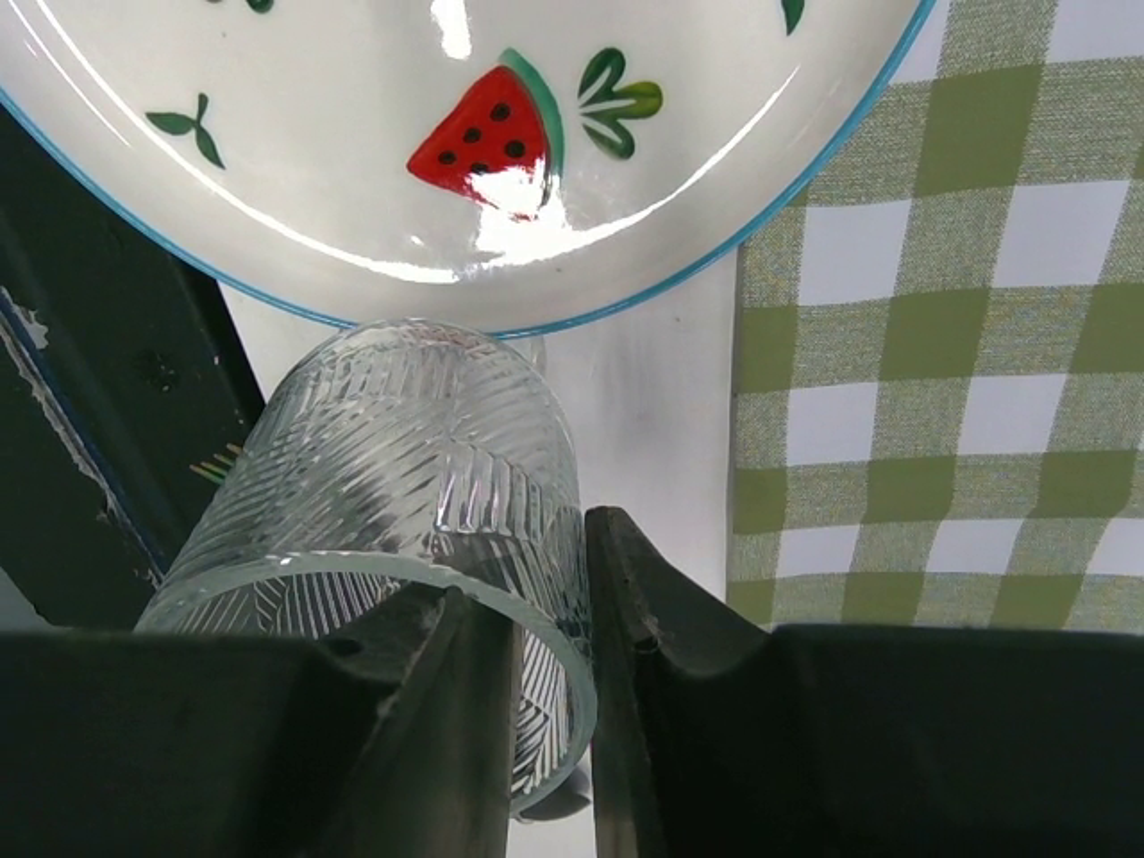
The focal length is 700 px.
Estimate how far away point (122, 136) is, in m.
0.158
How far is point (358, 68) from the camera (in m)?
0.152
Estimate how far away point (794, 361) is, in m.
0.186
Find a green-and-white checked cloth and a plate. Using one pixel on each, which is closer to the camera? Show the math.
Green-and-white checked cloth: pixel (939, 415), depth ≈ 19.1 cm
Plate: pixel (487, 165), depth ≈ 16.0 cm
Depths: 16.0 < 19.1
Closer to the camera: plate
